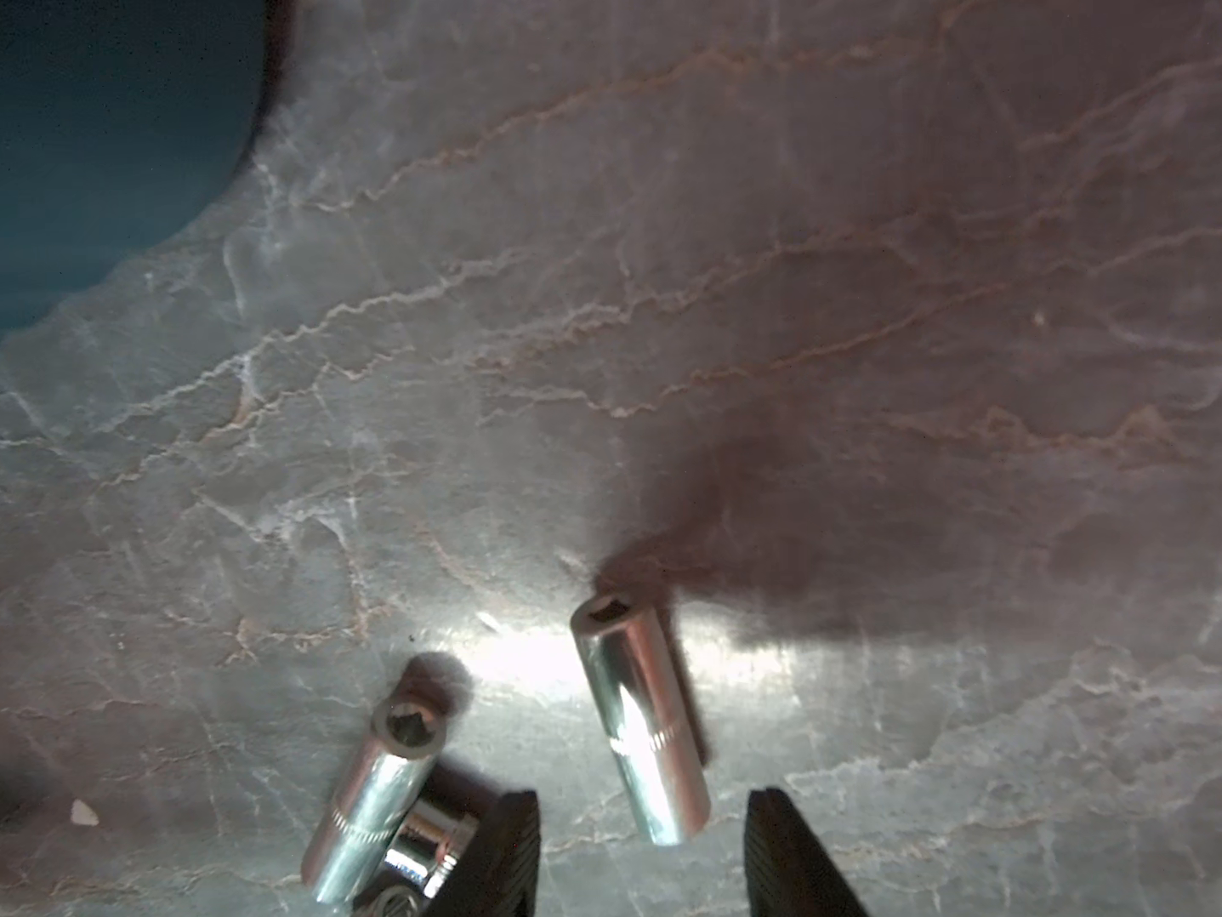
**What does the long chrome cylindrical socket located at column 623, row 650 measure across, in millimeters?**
The true width of the long chrome cylindrical socket located at column 623, row 650 is 16mm.

